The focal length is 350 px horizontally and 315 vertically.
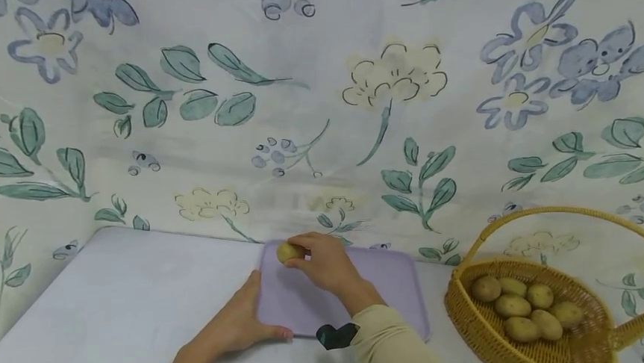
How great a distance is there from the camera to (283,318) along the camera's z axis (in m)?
0.55

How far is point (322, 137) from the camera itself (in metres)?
0.54

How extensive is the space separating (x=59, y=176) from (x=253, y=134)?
294 millimetres

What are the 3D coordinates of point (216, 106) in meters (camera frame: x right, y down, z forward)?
(-0.145, -0.114, 0.506)

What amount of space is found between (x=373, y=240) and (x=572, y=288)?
367 millimetres

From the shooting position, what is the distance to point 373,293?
47.9 centimetres

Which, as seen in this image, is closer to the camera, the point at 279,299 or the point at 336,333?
the point at 336,333

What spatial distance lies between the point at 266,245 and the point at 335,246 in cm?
20.7

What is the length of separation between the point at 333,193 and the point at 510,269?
37.1 cm

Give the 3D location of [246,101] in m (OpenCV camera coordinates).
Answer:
(-0.101, -0.119, 0.496)

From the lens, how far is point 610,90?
1.497 feet

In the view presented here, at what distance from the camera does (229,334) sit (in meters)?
0.46

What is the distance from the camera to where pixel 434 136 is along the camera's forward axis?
522mm

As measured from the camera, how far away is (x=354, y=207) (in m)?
0.62

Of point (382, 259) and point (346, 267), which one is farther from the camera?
point (382, 259)

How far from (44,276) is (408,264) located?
64.5 centimetres

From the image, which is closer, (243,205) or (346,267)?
(346,267)

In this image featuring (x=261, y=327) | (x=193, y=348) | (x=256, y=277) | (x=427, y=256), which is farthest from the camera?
(x=427, y=256)

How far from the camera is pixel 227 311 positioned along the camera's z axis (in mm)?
492

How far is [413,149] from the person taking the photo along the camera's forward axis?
0.53 m

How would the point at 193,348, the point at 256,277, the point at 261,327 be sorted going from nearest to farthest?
the point at 193,348 → the point at 261,327 → the point at 256,277

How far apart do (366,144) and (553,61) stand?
0.26 m

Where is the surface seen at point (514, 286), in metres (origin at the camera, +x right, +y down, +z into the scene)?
(0.346, 0.209, 0.609)
